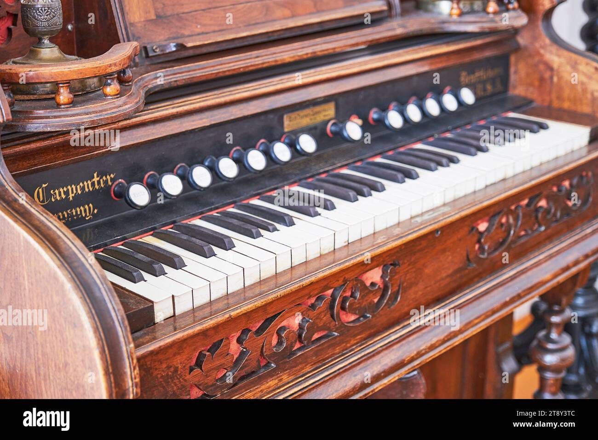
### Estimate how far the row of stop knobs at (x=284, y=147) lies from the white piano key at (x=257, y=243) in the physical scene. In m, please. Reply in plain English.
Measured point to point, the white piano key at (x=257, y=243) and the row of stop knobs at (x=284, y=147) are 0.23 m apart.

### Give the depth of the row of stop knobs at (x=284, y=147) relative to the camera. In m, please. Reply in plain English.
The row of stop knobs at (x=284, y=147) is at a depth of 1.47 m.

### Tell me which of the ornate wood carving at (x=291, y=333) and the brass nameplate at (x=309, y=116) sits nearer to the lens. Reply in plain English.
Of the ornate wood carving at (x=291, y=333) and the brass nameplate at (x=309, y=116), the one in front from the camera's view is the ornate wood carving.

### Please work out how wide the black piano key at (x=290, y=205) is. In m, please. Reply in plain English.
Measured across, the black piano key at (x=290, y=205) comes to 0.01 m.

